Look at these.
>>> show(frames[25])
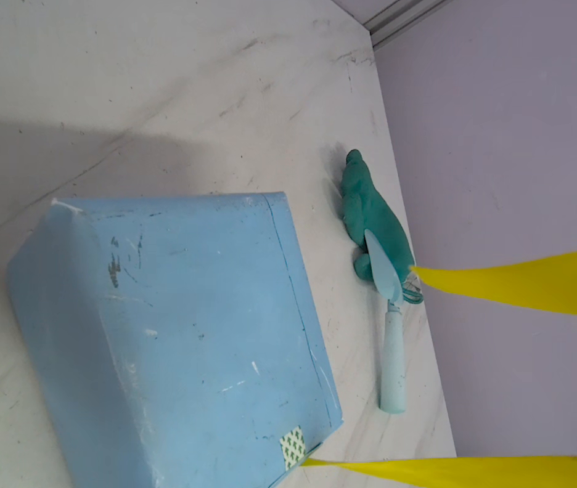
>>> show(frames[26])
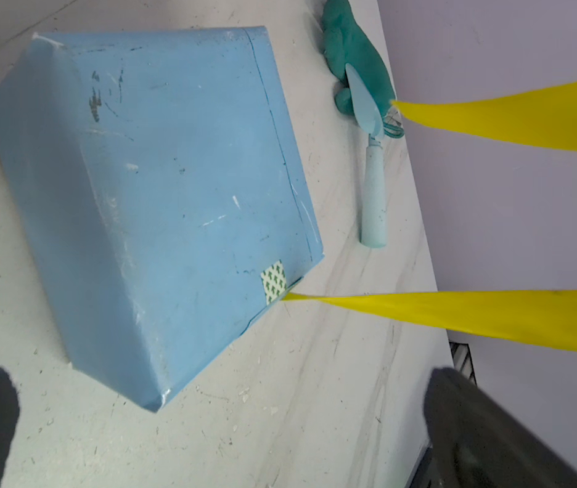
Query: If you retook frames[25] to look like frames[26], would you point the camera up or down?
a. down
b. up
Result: a
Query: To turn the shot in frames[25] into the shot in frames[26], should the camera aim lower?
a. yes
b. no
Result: a
